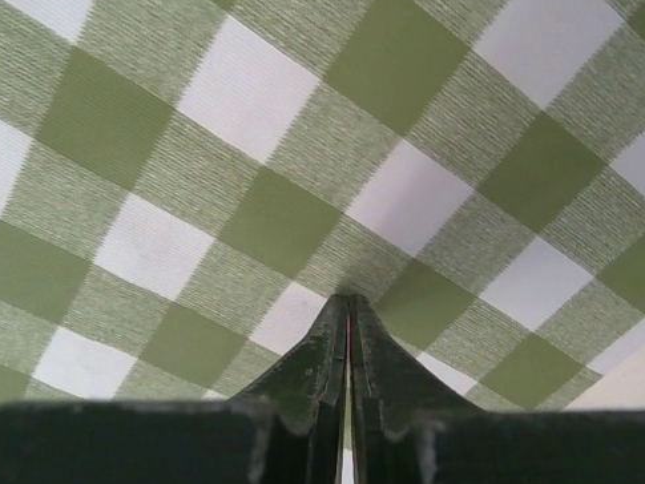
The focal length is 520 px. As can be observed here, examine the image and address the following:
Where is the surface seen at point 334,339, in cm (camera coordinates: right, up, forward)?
(0.3, -2.0, 10.5)

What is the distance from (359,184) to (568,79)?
56 mm

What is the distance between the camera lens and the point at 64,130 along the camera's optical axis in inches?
4.92

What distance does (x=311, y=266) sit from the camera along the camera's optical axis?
0.14 metres

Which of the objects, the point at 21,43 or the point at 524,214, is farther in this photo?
the point at 524,214

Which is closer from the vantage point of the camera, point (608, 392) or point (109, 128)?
point (109, 128)

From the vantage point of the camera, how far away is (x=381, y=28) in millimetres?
114

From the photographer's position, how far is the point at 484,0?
0.11 metres

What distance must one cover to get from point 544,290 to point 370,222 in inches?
2.27

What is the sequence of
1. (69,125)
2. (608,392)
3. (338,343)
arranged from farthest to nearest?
1. (608,392)
2. (69,125)
3. (338,343)

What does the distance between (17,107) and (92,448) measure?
0.374ft

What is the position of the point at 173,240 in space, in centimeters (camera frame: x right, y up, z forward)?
(-3.9, 0.0, 14.0)

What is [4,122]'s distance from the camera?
0.12 metres

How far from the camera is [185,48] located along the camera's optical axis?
4.57 inches

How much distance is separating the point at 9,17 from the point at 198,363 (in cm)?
10.2

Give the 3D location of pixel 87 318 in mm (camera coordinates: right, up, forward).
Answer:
(-67, -22, 152)

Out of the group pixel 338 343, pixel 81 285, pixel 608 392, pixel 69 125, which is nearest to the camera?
pixel 338 343

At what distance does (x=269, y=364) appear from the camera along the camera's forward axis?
0.16 meters

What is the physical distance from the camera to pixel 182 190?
0.13 metres

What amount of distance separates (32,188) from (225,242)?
4.9cm

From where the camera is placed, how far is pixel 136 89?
0.12 metres

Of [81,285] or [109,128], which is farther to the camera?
[81,285]

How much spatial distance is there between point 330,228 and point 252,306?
3.4 cm
